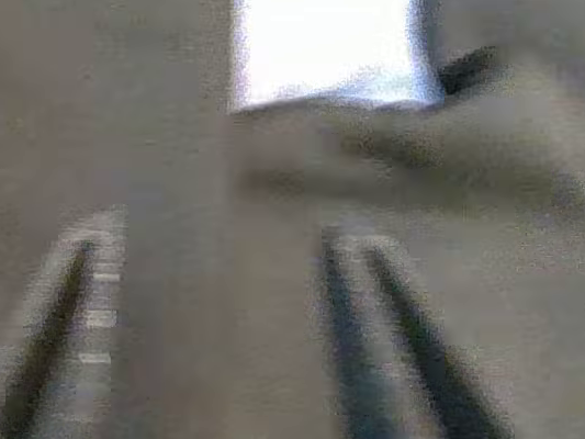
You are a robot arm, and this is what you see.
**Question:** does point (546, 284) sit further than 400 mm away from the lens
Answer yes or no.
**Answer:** no

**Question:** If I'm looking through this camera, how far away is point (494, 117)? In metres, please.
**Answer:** approx. 0.223 m

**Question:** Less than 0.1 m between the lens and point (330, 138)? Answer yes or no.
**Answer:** no

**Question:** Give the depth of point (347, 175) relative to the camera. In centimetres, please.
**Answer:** approx. 20.2 cm

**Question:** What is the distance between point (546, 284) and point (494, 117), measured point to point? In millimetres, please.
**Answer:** approx. 51 mm

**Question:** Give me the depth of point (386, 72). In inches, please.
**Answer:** approx. 9.3 in

